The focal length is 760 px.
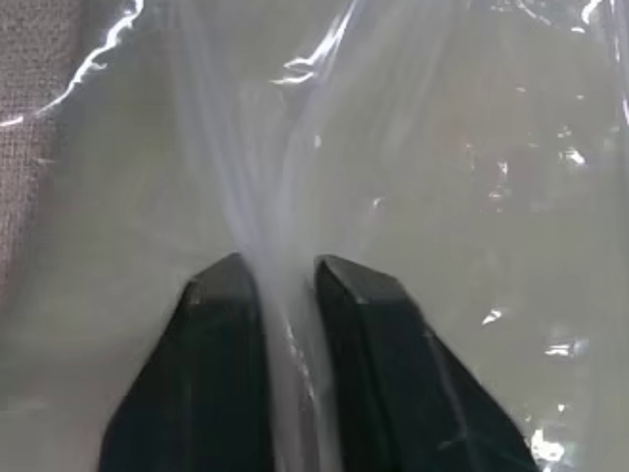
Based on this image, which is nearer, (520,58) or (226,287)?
(226,287)

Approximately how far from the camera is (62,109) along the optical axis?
99 mm

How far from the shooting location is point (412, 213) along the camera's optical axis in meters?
0.118

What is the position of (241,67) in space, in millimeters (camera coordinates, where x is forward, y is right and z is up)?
(114, -11, 25)

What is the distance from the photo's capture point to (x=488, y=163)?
12.3 centimetres

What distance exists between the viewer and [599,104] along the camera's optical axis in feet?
0.424

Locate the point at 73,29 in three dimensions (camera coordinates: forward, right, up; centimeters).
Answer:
(9.6, -3.2, 2.7)

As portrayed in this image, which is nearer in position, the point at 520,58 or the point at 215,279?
the point at 215,279

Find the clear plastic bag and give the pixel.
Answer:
(413, 69)

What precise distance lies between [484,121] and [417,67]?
0.54 inches

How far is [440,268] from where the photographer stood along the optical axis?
11.7 cm

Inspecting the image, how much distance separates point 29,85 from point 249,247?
36mm

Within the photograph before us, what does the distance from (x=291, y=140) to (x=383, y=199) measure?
17 millimetres

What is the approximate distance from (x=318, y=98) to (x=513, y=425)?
0.203 feet

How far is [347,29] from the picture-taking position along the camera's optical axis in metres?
0.122

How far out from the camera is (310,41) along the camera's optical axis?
11.9 centimetres

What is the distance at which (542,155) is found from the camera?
125mm
